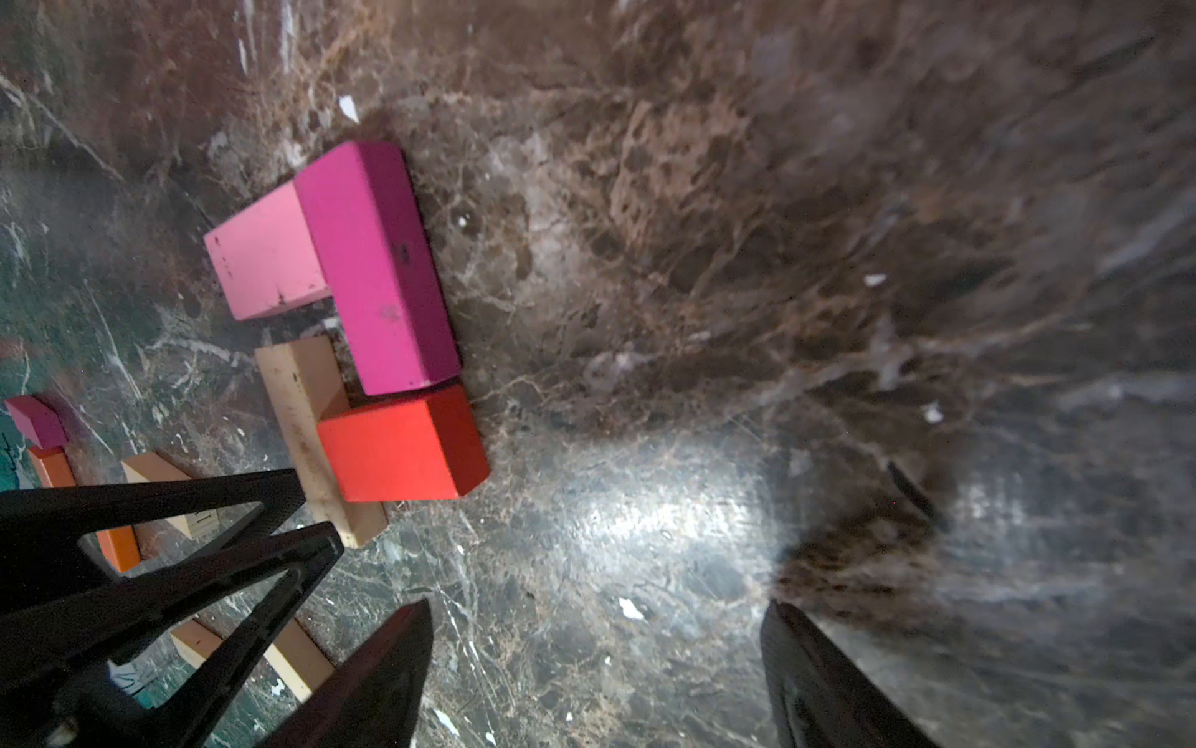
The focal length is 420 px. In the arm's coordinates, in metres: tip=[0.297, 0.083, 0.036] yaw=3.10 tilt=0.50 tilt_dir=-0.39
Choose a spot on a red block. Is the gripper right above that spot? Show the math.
Red block: pixel (402, 446)
Spot straight below the gripper: (637, 553)
Offset right in the image: about -0.070 m
Offset up in the image: about 0.022 m
Image right, in the arm's axes = (cos(yaw), sin(yaw)) = (cos(3.10), sin(3.10)) = (-0.999, 0.042)
Image up, in the arm's axes = (-sin(yaw), cos(yaw)) = (-0.042, -0.999)
Move = offset right * image right + offset up * image up = -0.070 * (-0.999, 0.042) + 0.022 * (-0.042, -0.999) = (0.069, -0.025) m
Goal = tip + move = (0.297, 0.083) + (0.069, -0.025) = (0.366, 0.058) m
Distance to move = sqrt(0.069^2 + (-0.025)^2) = 0.073 m
Lined up (within 0.02 m)? 0.073 >= 0.02, so no
